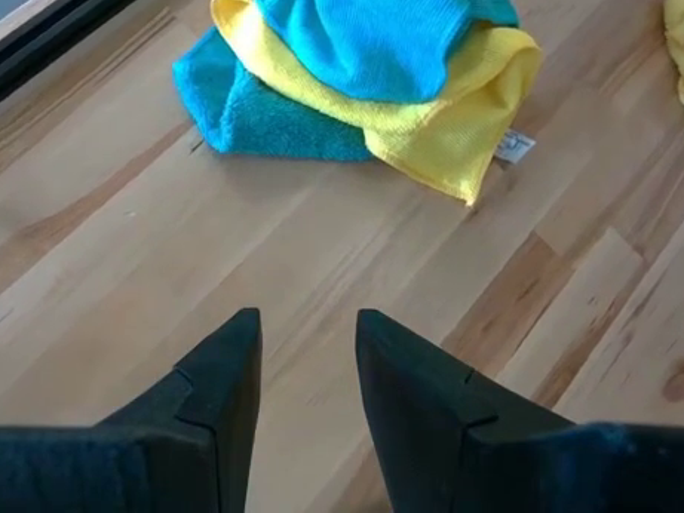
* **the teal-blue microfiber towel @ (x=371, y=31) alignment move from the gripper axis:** Right 5 cm, then up 8 cm
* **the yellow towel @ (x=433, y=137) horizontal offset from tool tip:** Right 10 cm
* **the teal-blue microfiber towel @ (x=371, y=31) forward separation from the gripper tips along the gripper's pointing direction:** 21 cm
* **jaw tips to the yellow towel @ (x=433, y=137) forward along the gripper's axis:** 23 cm
